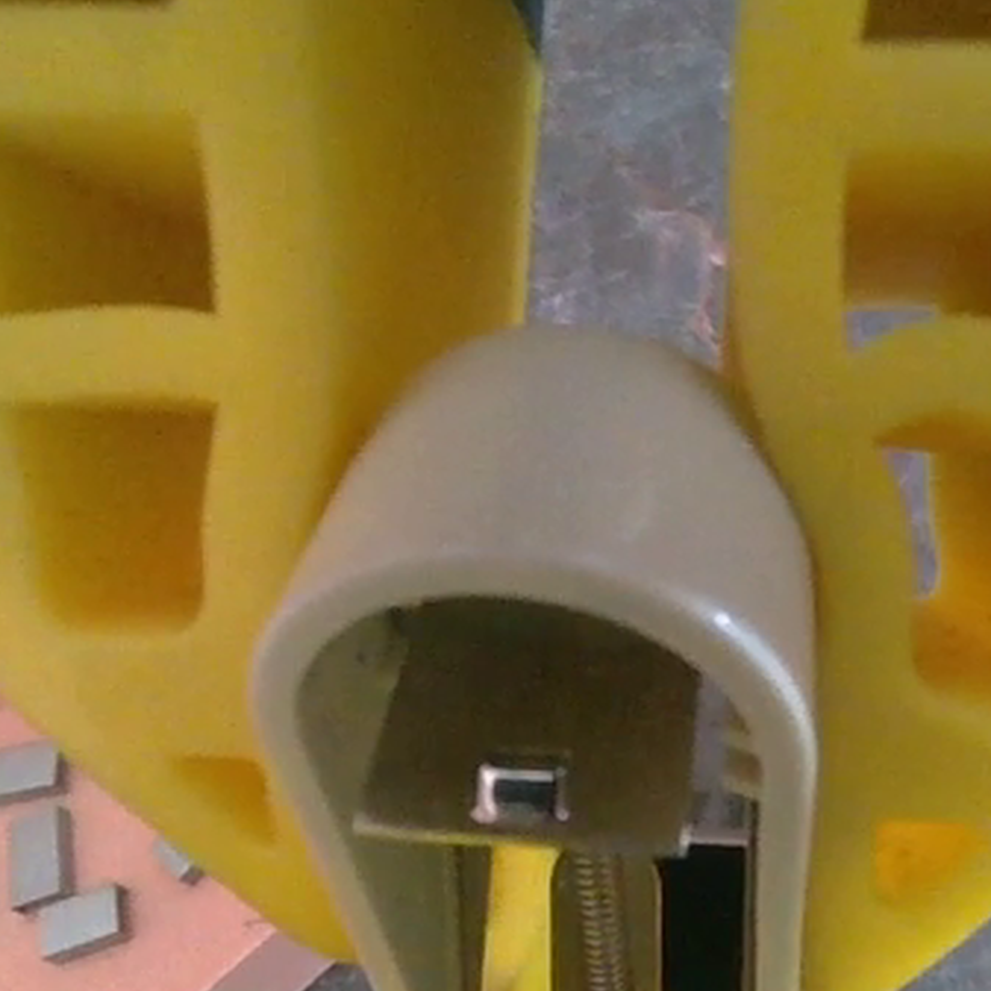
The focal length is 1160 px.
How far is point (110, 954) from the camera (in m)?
0.26
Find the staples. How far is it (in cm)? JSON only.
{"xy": [39, 857], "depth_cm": 27.0}
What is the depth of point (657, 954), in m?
0.07
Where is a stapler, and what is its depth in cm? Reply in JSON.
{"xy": [533, 524], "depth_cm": 4.1}
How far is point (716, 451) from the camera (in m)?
0.05
